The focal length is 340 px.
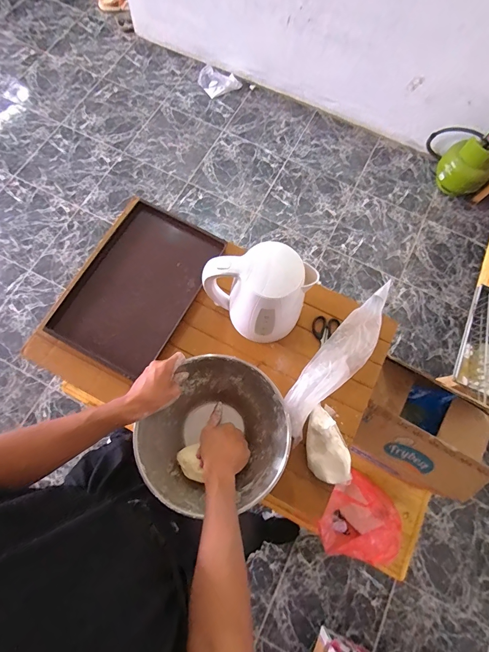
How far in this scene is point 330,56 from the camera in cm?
164.6

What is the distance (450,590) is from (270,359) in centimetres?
126.5

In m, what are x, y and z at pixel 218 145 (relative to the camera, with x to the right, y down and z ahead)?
(-0.136, -0.963, 1.787)

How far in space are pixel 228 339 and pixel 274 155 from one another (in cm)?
140.8

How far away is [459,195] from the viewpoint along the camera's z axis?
5.553 feet

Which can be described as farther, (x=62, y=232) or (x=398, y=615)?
(x=62, y=232)

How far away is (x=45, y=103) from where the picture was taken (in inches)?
70.31

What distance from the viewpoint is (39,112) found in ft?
5.781

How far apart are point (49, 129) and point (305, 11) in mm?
1384

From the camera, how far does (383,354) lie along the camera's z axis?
0.716 m

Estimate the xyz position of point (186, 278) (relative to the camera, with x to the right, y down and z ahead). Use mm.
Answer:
(-131, -106, 757)

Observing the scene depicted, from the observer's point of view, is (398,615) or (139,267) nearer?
(139,267)

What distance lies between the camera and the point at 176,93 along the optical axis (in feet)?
6.157

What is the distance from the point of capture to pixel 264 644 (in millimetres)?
1199

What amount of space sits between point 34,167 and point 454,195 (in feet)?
7.039

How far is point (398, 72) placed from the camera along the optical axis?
155.6cm

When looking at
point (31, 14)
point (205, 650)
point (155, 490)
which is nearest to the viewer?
point (205, 650)

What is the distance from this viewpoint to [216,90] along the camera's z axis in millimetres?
1846

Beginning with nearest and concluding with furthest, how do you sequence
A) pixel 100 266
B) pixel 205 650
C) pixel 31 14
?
1. pixel 205 650
2. pixel 100 266
3. pixel 31 14

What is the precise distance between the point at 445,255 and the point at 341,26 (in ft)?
3.795

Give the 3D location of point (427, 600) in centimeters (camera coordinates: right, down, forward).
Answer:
(67.5, 101.3, 123.6)

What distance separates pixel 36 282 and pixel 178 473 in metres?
1.307

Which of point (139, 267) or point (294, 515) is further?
point (294, 515)
